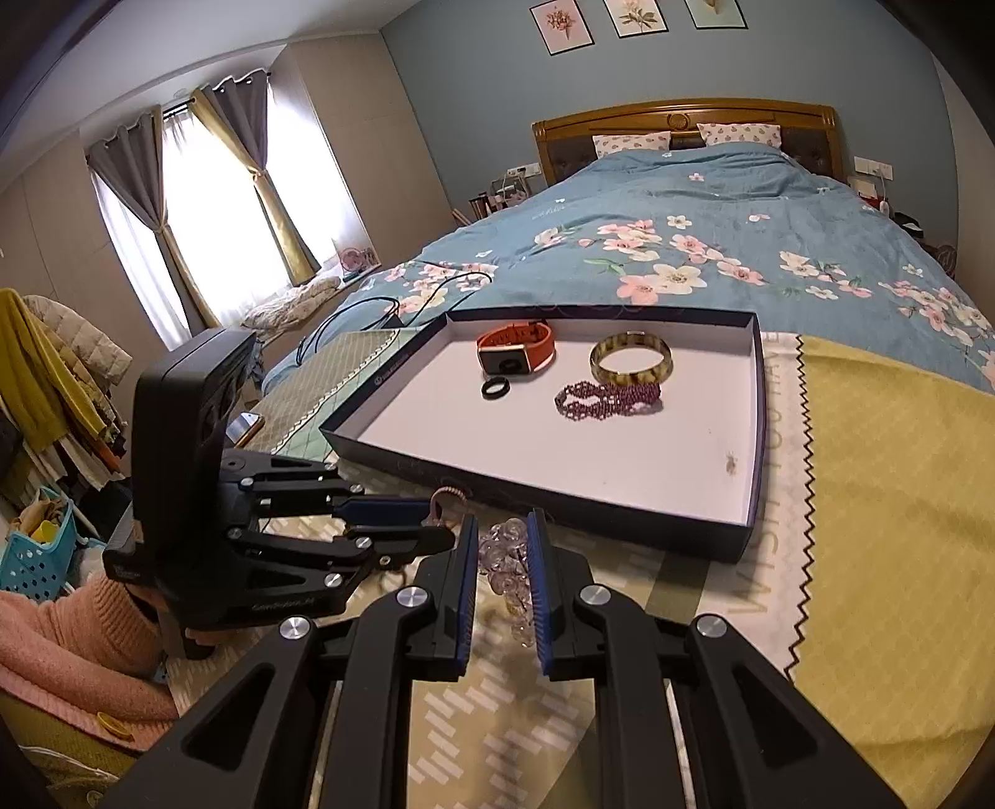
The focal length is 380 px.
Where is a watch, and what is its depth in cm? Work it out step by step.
Pixel: (516, 349)
Endpoints: (477, 351), (554, 347)
Apparent size = √((554 − 477)² + (351 − 347)²) = 77 px
True size ≈ 6.1 cm
Depth = focal length × true size ÷ apparent size = 380 × 6.1 ÷ 77 = 30.1 cm
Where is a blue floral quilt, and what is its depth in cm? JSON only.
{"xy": [731, 226], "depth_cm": 69.1}
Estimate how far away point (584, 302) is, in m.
0.50
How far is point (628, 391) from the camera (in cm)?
24.6
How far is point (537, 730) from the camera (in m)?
0.12
